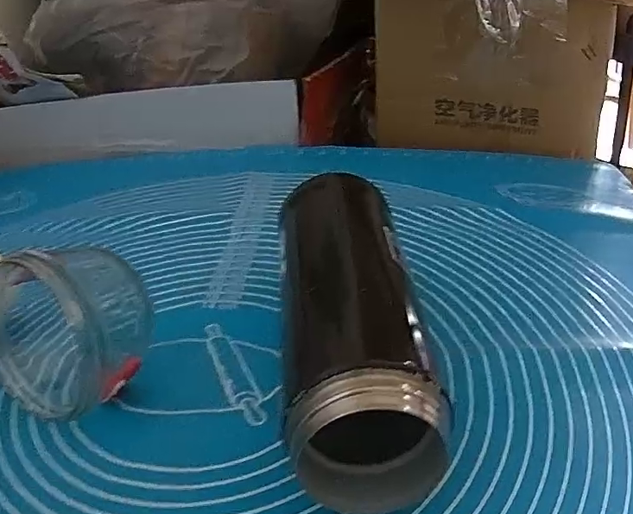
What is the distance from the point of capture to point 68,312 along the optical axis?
10.12 inches

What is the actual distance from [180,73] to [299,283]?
0.40 metres

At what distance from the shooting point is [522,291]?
38.7 centimetres

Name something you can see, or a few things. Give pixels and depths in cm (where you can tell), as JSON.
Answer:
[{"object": "black flask", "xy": [355, 335], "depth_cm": 24.1}, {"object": "glass jar", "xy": [66, 330]}]

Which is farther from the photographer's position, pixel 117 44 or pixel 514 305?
pixel 117 44

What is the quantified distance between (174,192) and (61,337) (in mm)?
254

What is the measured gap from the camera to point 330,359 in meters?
0.23

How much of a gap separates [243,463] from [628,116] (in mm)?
610

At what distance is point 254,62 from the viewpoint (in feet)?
2.07

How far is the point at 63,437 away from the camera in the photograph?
0.28 metres

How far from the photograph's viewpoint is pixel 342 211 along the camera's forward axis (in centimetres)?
33.6

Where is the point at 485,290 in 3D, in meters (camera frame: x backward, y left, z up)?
(-0.388, -0.104, -0.018)

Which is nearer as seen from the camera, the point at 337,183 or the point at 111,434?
the point at 111,434

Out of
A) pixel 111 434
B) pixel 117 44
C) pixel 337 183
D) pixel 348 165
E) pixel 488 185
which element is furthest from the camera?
pixel 117 44

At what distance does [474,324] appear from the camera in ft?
1.16

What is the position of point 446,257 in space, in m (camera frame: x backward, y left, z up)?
(-0.423, -0.086, 0.001)

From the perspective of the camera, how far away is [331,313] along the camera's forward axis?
0.853 ft

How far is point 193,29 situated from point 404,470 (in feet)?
1.70
